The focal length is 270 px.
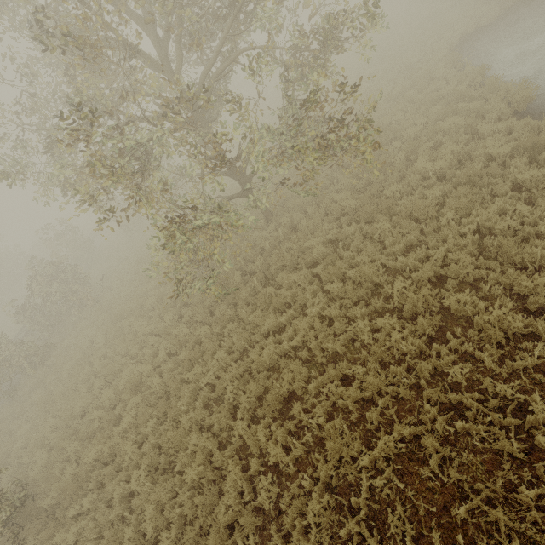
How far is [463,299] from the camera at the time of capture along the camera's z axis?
565 centimetres

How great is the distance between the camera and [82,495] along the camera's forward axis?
25.8 feet

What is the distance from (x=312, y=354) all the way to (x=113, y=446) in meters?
6.65

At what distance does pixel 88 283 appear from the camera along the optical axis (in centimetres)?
1867

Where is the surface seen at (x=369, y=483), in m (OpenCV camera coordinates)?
(1.64, 3.58, 4.63)

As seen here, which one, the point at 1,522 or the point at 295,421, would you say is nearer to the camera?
the point at 295,421

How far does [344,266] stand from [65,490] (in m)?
10.7

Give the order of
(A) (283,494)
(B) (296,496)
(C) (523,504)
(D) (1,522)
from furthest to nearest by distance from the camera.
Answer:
(D) (1,522) > (A) (283,494) > (B) (296,496) > (C) (523,504)

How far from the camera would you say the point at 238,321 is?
365 inches

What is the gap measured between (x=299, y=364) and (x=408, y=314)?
2.94 metres

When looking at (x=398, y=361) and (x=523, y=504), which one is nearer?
(x=523, y=504)

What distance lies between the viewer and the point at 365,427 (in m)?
5.48

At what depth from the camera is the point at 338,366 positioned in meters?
6.19

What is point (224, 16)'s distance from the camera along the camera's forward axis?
8281 millimetres

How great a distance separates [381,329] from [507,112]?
342 inches

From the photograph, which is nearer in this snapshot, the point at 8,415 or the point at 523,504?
the point at 523,504

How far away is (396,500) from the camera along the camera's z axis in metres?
4.58

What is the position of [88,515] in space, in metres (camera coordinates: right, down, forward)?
(-4.84, 6.39, 7.16)

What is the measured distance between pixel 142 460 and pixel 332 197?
417 inches

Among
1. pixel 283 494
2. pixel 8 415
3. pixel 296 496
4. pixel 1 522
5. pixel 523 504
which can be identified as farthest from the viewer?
pixel 8 415

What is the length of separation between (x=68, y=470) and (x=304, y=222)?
36.7ft

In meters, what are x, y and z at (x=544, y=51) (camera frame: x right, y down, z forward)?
(10.68, -8.67, 10.70)

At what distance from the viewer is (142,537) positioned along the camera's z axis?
6.35m
